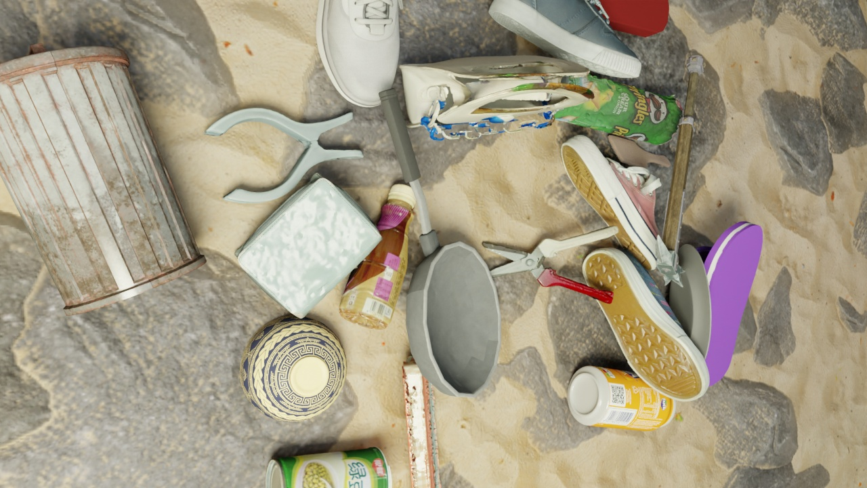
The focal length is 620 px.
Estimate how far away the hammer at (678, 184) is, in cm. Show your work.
Opposite edges: (691, 54), (666, 284)
Real size across the view ≈ 31.1 cm
Size in the image = sqrt((691 - 666)^2 + (284 - 54)^2) = 231 px
Distance from the camera = focal length * real size / size in the image = 620 * 31.1 / 231 = 83.5 cm
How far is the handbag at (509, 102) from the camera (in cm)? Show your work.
Opposite edges: (406, 111), (589, 88)
Real size across the view ≈ 20.7 cm
Size in the image = sqrt((589 - 406)^2 + (111 - 88)^2) = 184 px
Distance from the camera = focal length * real size / size in the image = 620 * 20.7 / 184 = 69.8 cm
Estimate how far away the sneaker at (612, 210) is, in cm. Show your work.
Opposite edges: (563, 143), (658, 261)
Real size across the view ≈ 21.1 cm
Size in the image = sqrt((658 - 563)^2 + (261 - 143)^2) = 151 px
Distance from the camera = focal length * real size / size in the image = 620 * 21.1 / 151 = 86.6 cm
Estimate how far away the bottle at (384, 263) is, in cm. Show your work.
Opposite edges: (407, 185), (360, 325)
Real size across the view ≈ 16.7 cm
Size in the image = sqrt((407 - 360)^2 + (325 - 185)^2) = 148 px
Distance from the camera = focal length * real size / size in the image = 620 * 16.7 / 148 = 70.0 cm
